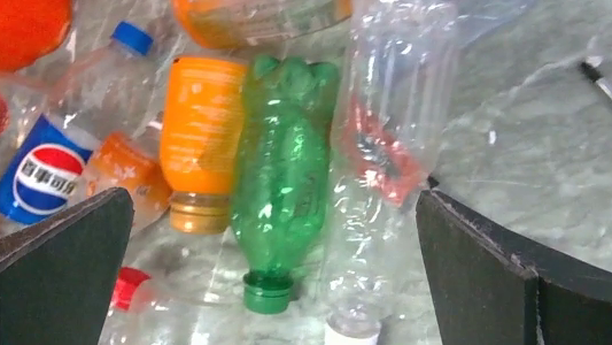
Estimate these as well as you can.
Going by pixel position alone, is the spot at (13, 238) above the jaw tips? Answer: no
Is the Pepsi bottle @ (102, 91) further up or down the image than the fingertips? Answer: up
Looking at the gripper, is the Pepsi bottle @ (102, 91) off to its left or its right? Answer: left
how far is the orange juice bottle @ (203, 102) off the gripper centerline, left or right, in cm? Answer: 5.1 cm left
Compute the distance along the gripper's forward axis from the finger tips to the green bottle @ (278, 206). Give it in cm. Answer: roughly 7.8 cm
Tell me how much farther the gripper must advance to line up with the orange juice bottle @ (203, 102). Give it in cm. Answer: roughly 13.9 cm
